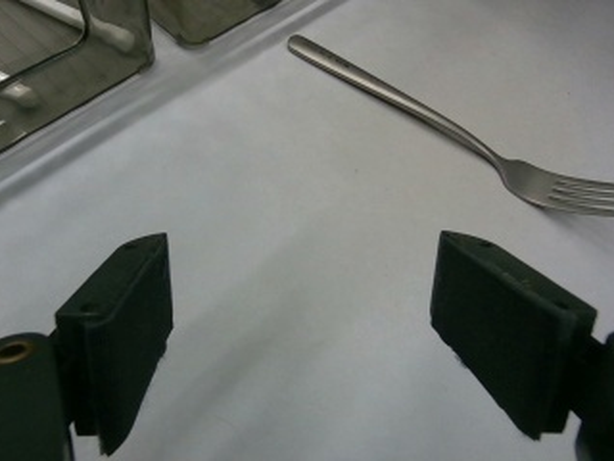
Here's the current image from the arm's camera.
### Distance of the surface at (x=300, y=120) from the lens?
210 mm, roughly.

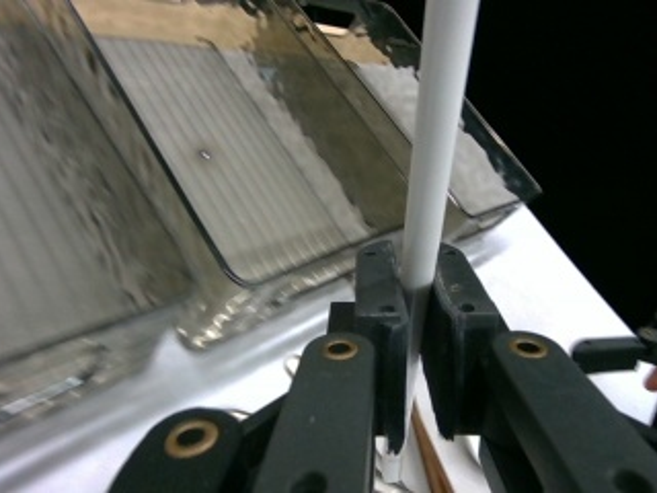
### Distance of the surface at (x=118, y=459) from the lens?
200 mm, roughly.

